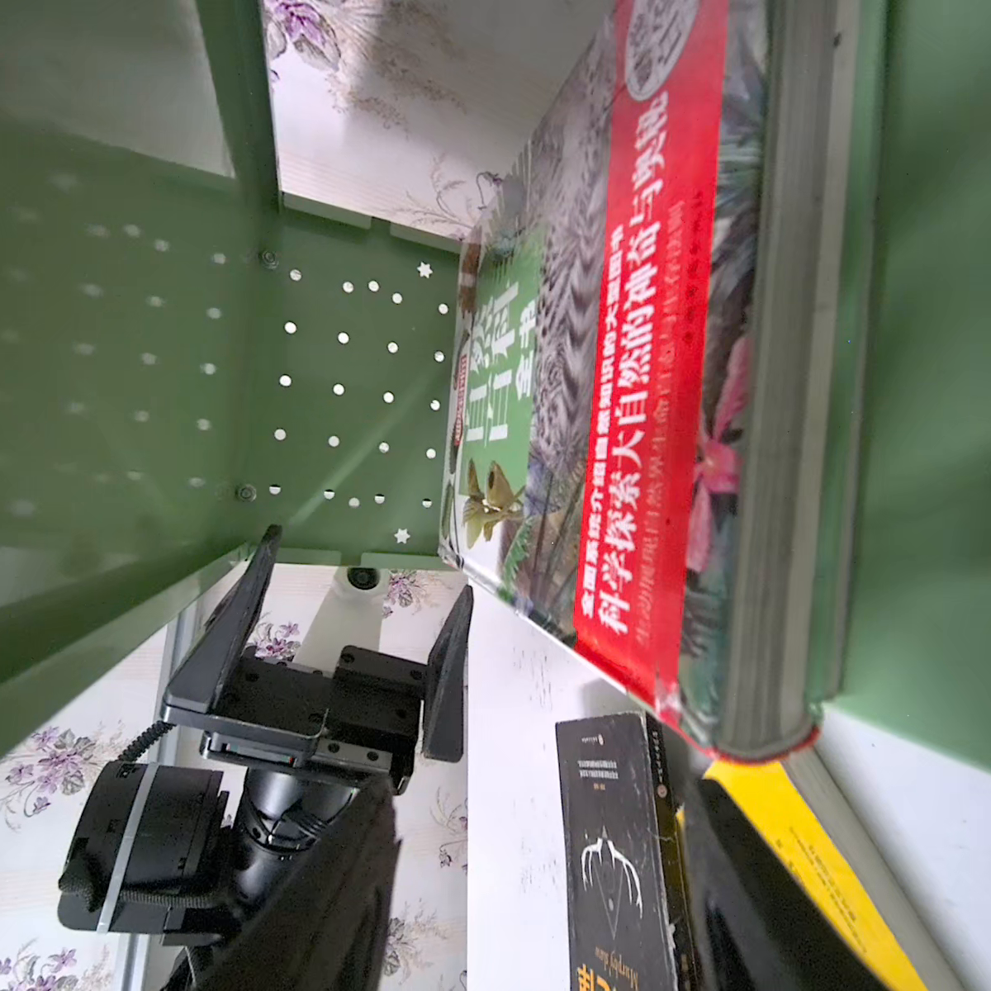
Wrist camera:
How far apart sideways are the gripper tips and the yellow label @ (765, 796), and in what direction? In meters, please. 0.113 meters to the right.
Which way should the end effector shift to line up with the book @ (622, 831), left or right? Right.
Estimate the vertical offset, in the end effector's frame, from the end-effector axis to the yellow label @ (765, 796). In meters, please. 0.151 meters down.
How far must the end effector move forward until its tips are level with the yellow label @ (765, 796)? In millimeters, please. 115 millimeters.
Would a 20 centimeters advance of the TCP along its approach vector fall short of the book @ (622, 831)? No.
